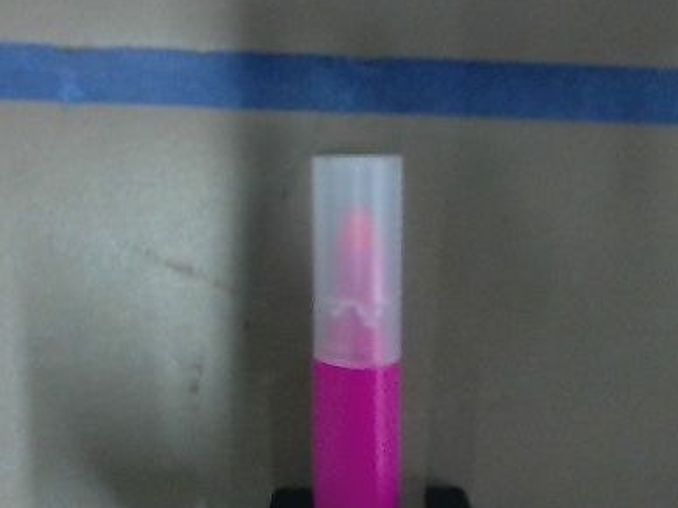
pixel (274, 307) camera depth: 148 millimeters.
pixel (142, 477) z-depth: 150 millimeters.
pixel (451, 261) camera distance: 150 millimeters.
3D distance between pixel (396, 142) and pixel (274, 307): 37 millimeters.
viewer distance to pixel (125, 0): 140 millimeters.
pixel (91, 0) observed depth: 140 millimeters.
